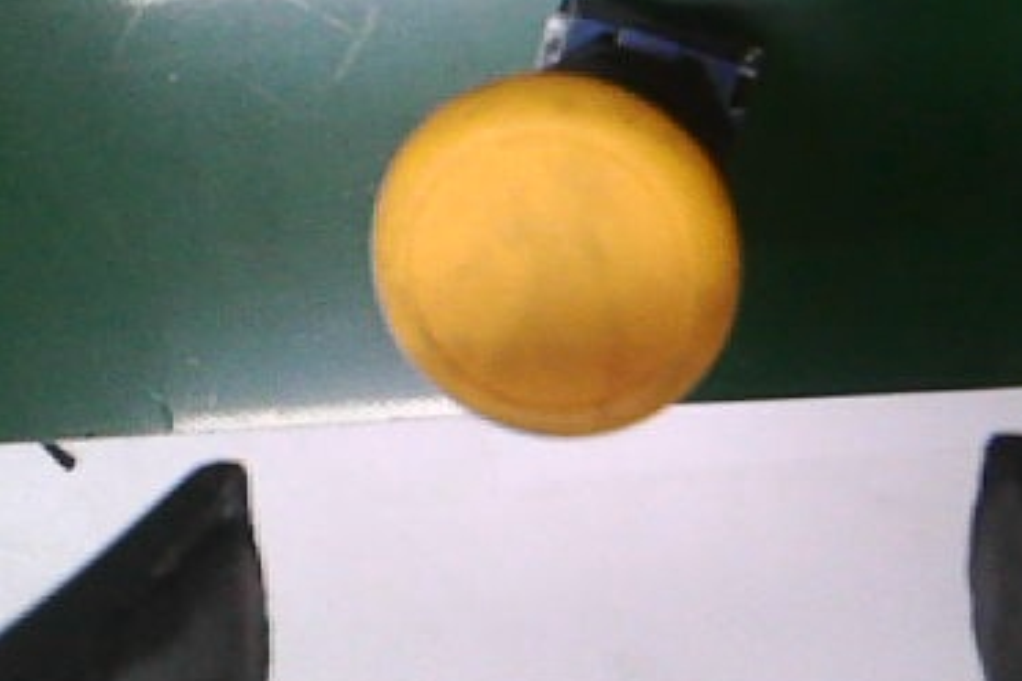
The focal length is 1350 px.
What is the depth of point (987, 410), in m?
0.28
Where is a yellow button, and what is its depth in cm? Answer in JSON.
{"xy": [553, 223], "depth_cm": 14.2}
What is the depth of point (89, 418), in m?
0.23
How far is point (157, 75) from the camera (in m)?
0.22
